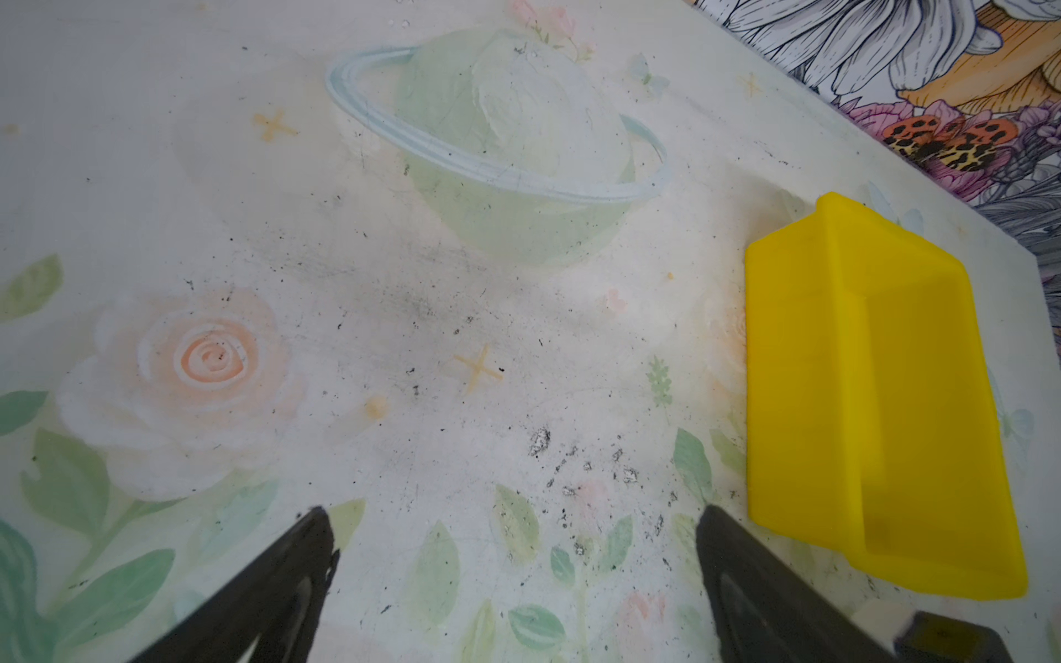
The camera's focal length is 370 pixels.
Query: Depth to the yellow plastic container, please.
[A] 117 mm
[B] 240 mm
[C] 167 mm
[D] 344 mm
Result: D
